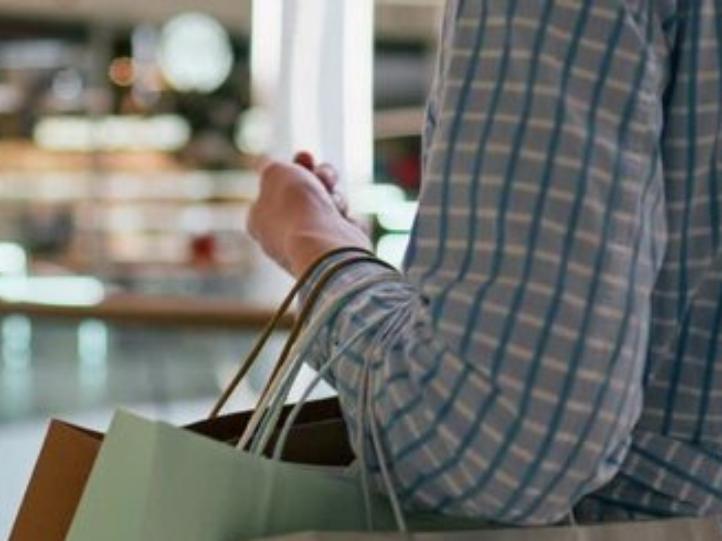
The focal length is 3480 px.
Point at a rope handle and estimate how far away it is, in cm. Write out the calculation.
Pixel: (301, 316)
Endpoints: (208, 416), (354, 246)
Size in pixels = √((354 - 208)² + (416 - 246)²) = 224 px
Physical size ≈ 14.4 cm
Distance from the camera = focal length · physical size / size in pixels = 3480 · 14.4 / 224 = 223.7 cm
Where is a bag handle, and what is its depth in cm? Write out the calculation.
Pixel: (363, 411)
Endpoints: (323, 312), (400, 531)
Size in pixels = √((400 - 323)² + (531 - 312)²) = 232 px
Physical size ≈ 13.9 cm
Distance from the camera = focal length · physical size / size in pixels = 3480 · 13.9 / 232 = 208.5 cm
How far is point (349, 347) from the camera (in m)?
2.12
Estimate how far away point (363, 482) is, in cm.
210.3
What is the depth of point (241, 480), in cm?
209.1
